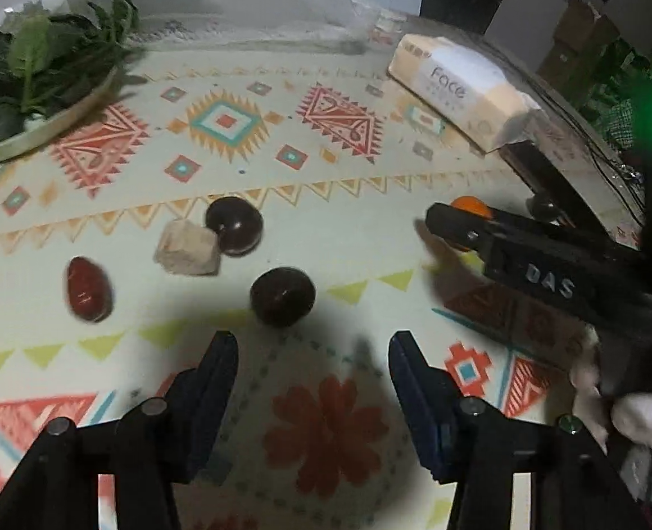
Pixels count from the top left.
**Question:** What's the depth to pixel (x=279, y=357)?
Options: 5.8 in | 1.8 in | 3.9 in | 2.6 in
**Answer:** 5.8 in

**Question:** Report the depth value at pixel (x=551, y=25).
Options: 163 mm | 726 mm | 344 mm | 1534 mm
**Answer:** 1534 mm

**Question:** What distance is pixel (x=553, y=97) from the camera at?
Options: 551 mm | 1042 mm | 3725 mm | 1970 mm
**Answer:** 551 mm

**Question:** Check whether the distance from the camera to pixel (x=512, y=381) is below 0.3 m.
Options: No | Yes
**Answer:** Yes

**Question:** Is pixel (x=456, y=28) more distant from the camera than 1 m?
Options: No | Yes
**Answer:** No

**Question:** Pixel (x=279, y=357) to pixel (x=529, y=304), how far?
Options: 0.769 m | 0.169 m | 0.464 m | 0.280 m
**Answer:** 0.169 m

